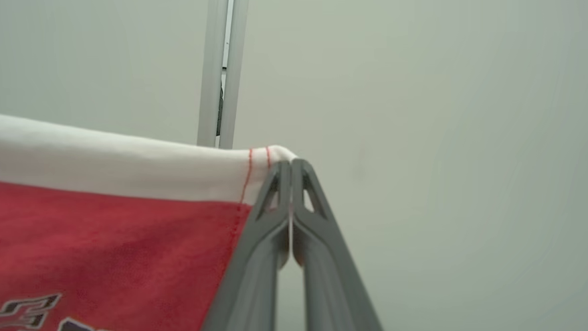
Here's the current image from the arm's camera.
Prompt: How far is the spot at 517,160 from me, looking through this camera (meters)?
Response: 0.693 m

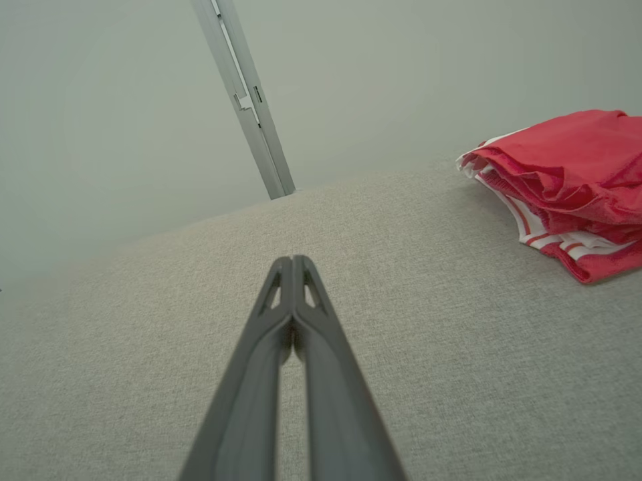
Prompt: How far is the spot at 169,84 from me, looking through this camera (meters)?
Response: 0.683 m

